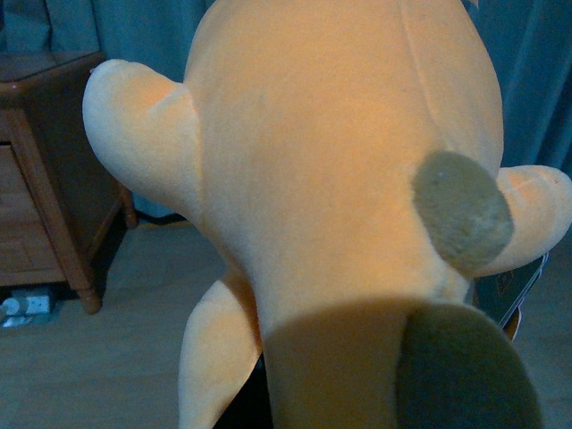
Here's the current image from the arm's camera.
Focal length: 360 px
Of the two, the point at (192, 139) and the point at (10, 206), which is closest to the camera? Reply in plain English.
The point at (192, 139) is in front.
Of the two, the point at (150, 229) and the point at (349, 32), which is closest to the camera? Reply in plain English.
The point at (349, 32) is in front.
Of the two, the point at (134, 143) and the point at (57, 407), which is closest to the camera? Reply in plain English.
The point at (134, 143) is in front.
Roughly how far is the point at (57, 407) from the point at (10, 206) in the actual scene? Reply in plain English.
My estimate is 36.2 centimeters.
Checking: how far is the point at (141, 144) from my camera right now? Reply in plain English.
Approximately 9.8 centimeters.
